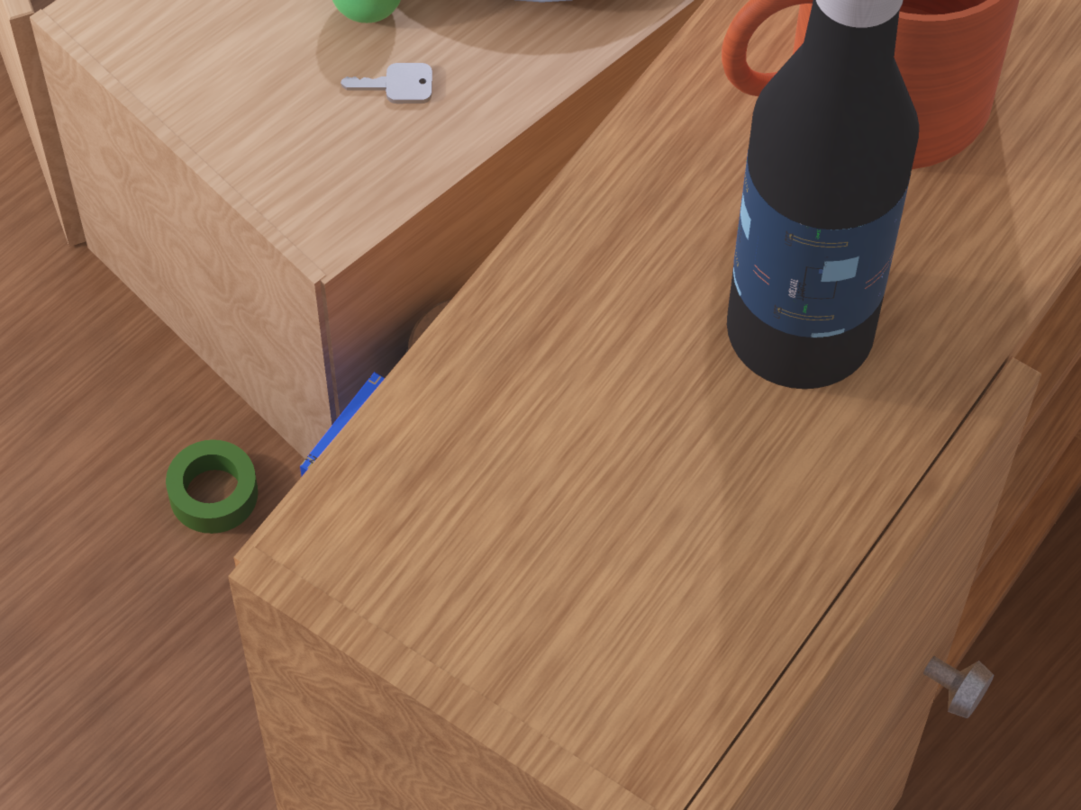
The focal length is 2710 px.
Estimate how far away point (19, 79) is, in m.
1.58
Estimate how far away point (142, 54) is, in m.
1.45
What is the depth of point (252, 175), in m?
1.41
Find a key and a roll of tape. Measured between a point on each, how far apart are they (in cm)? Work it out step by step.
Key: pixel (398, 83), depth ≈ 143.6 cm
Roll of tape: pixel (204, 462), depth ≈ 157.2 cm
Gap in the image plane ≈ 23.6 cm
Depth gap = 157.2 - 143.6 = 13.6 cm
Total distance = √(gap in the image plane² + depth gap²) = √(23.6² + 13.6²) = 27.2 cm
